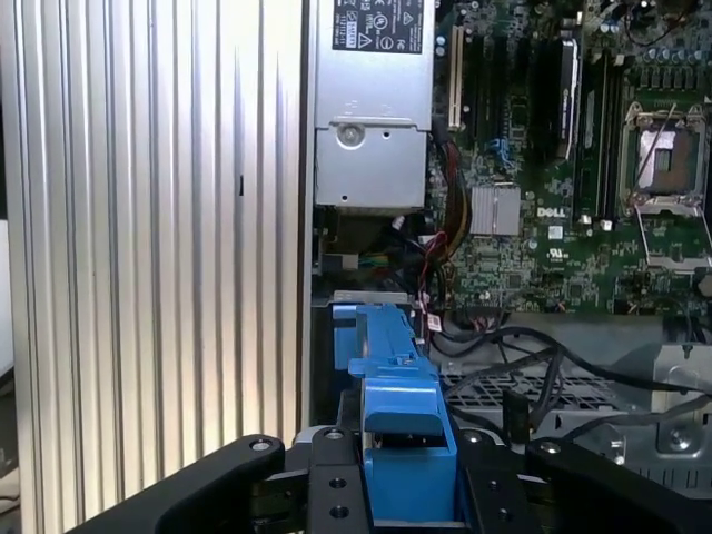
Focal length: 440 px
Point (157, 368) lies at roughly 44 centimeters from the camera.
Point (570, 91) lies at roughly 33 centimeters from the camera.
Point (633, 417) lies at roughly 30 centimeters from the camera.
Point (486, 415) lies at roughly 34 centimeters from the camera.
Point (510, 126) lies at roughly 40 centimeters from the camera.
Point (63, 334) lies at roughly 44 centimeters from the camera.
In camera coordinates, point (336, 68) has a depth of 25 centimeters.
